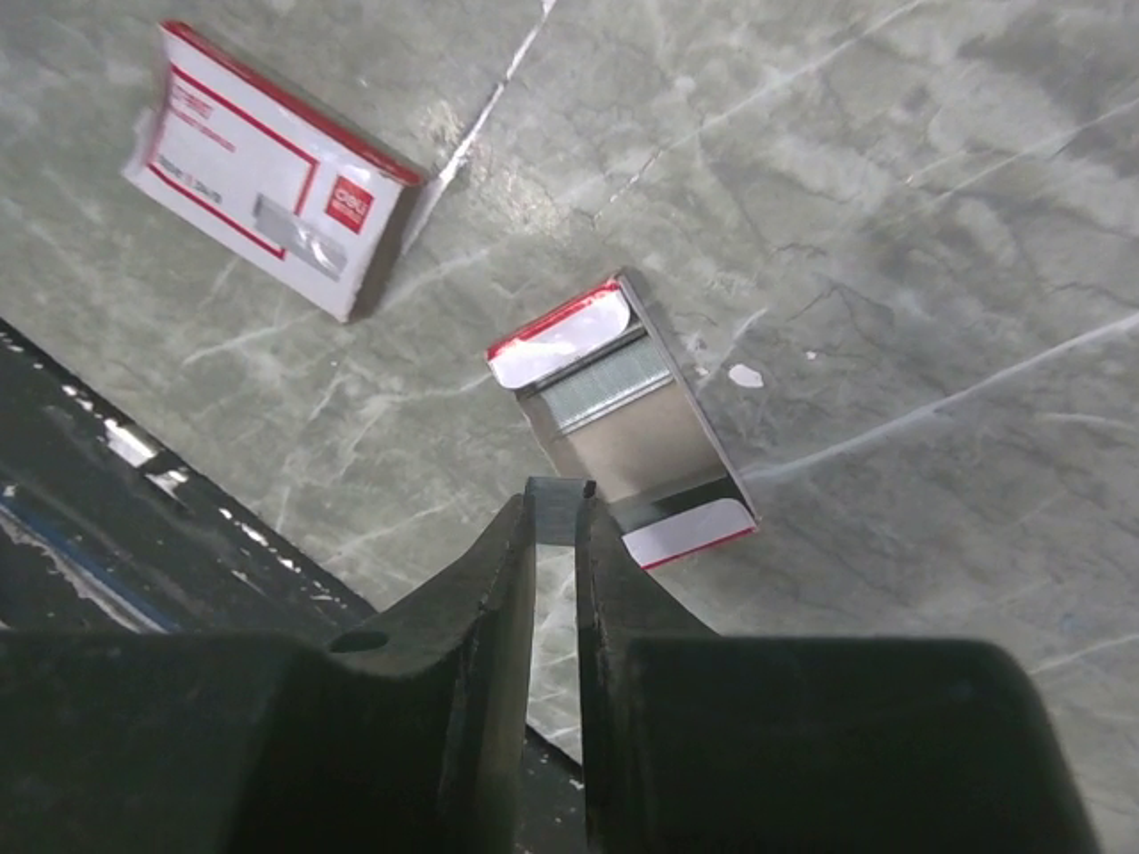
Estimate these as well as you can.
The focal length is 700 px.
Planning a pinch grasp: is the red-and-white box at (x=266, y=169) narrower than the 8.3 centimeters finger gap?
yep
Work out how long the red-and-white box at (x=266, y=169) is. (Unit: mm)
Around 62 millimeters long.
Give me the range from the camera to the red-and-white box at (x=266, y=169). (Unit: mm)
Maybe 162 millimeters.
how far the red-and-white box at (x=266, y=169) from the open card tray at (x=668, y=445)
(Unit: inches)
Best guess: 4.6 inches.
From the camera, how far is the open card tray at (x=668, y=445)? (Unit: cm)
Maybe 17.6 centimeters.
